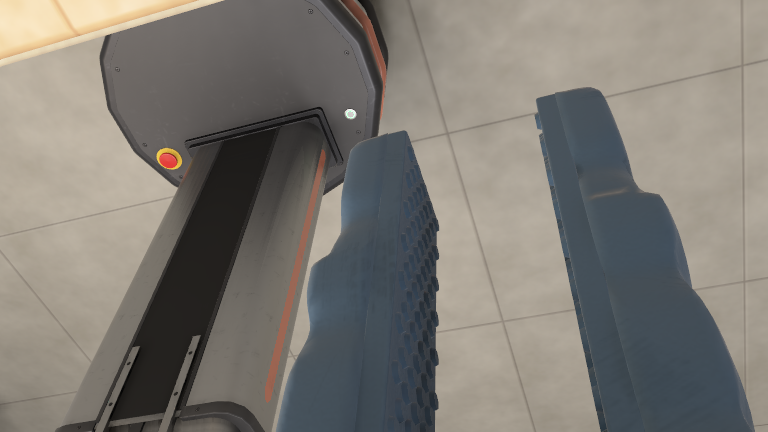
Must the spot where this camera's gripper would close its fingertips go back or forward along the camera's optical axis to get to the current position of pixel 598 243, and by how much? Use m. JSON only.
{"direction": "back", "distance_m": 0.046}

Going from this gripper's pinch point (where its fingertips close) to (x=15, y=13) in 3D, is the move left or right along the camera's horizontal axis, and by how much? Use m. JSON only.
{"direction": "left", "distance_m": 0.278}

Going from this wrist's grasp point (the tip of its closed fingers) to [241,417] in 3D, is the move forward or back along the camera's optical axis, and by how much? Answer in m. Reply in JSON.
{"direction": "forward", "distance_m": 0.627}

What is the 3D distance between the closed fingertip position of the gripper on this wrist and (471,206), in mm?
1536

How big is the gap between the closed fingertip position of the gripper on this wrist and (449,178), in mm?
1487

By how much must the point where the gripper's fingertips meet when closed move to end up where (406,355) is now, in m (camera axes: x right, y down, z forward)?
(-0.005, 0.026, -0.044)

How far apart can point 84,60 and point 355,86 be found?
64.7 centimetres

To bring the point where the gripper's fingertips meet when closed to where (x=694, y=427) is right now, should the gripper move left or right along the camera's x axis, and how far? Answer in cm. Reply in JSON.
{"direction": "right", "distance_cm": 2.1}

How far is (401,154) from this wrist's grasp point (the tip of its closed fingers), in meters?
0.014

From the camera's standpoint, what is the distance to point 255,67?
120.7cm

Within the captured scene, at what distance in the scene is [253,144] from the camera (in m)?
1.232

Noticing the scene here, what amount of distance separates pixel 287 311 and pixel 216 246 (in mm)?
159

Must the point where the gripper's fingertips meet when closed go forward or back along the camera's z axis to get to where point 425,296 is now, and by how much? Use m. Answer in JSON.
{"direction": "back", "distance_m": 0.022}

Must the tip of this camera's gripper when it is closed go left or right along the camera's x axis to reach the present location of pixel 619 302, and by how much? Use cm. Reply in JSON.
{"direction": "right", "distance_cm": 1.9}

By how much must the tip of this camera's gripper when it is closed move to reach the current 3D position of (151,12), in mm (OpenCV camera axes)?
(-177, -140, 380)

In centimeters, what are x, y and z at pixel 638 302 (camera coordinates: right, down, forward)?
(2.9, 1.0, 8.0)

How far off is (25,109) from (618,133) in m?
1.696

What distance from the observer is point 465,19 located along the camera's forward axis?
4.538 ft

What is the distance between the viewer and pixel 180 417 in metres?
0.770

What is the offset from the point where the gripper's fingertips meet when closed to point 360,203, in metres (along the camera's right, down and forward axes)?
(-0.012, 0.006, -0.021)
